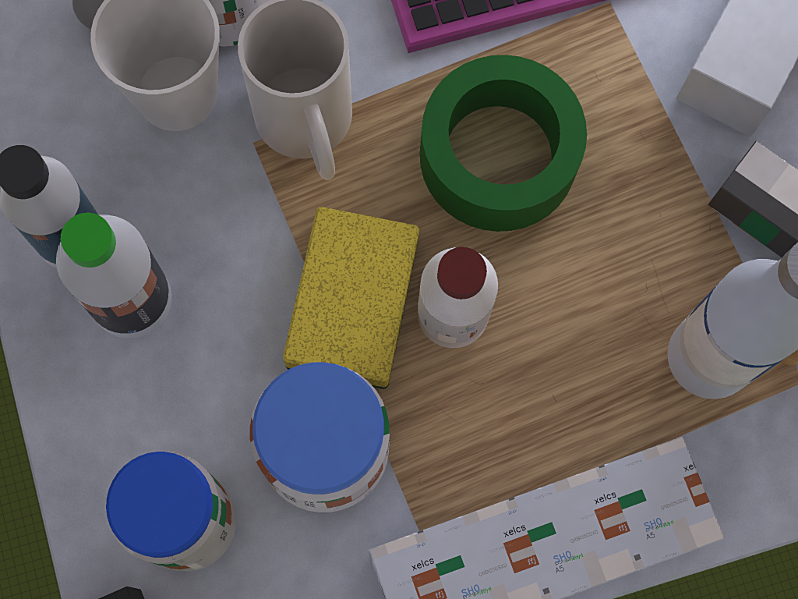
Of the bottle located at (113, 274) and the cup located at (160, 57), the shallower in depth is the bottle.
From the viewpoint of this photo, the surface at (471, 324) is 86.5 cm away.
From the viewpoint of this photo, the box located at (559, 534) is 82.9 cm away.
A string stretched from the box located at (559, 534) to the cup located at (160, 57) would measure 44.0 cm.
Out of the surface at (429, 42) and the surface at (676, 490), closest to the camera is the surface at (676, 490).
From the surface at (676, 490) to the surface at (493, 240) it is 22.1 cm.
